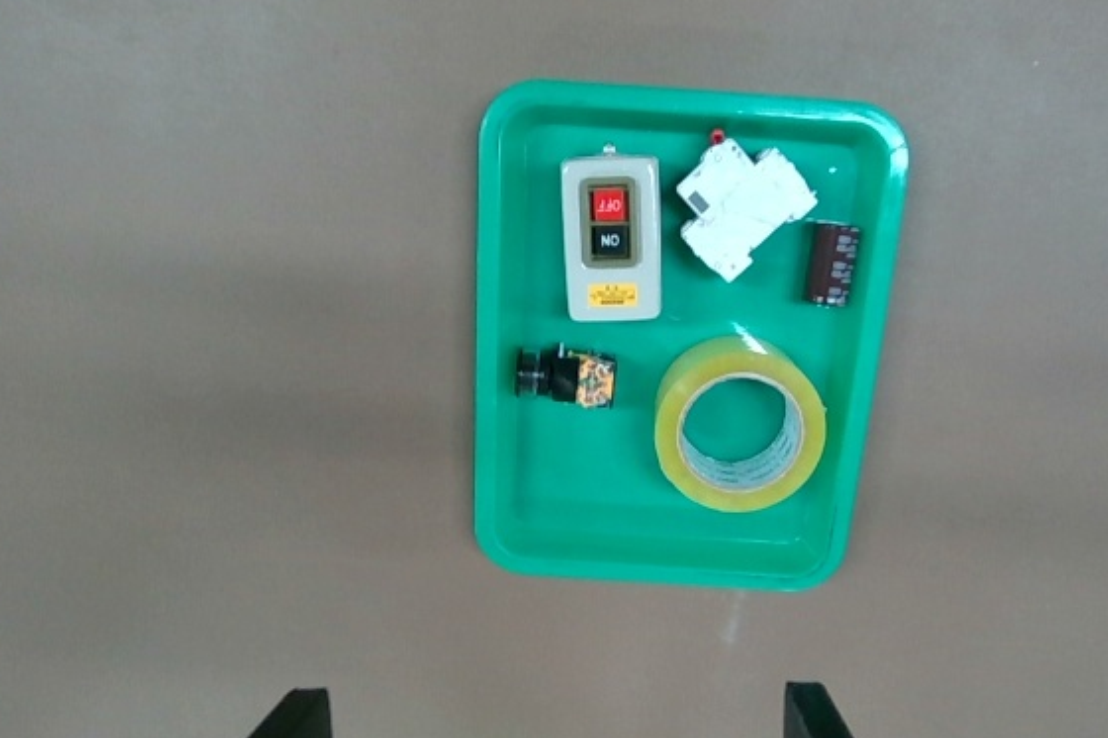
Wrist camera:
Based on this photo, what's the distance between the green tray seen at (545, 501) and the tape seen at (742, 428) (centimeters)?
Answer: Approx. 15.3 cm.
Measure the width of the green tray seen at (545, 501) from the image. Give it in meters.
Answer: Approx. 0.263 m.
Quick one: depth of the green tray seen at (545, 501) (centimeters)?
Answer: Approx. 56.5 cm.
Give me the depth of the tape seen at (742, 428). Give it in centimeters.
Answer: Approx. 54.5 cm.
